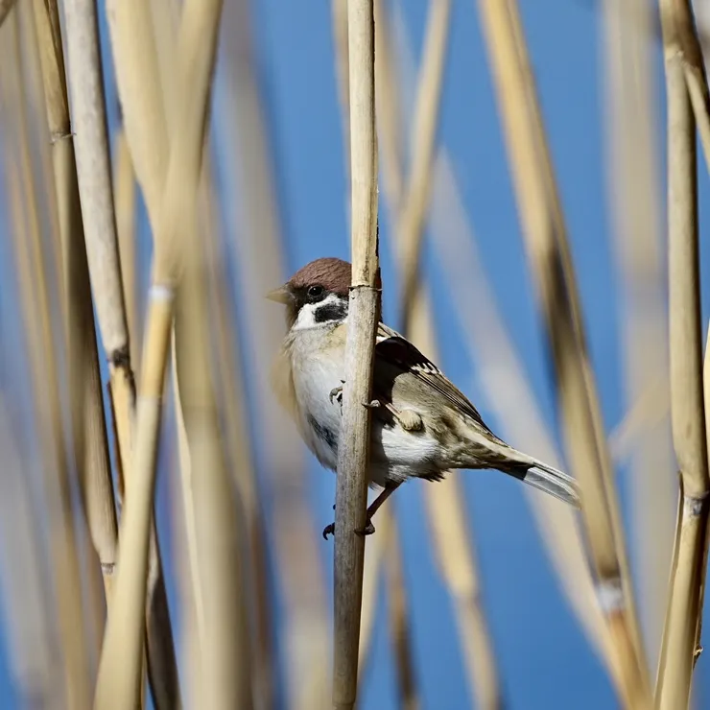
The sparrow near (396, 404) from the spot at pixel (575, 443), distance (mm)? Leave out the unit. 118
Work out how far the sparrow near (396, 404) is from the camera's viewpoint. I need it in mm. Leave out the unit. 478
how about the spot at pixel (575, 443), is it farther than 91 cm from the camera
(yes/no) no
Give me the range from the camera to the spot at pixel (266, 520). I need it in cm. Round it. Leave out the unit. 35
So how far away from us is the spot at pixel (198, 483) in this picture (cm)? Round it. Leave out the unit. 32
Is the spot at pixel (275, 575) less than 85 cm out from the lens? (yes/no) yes
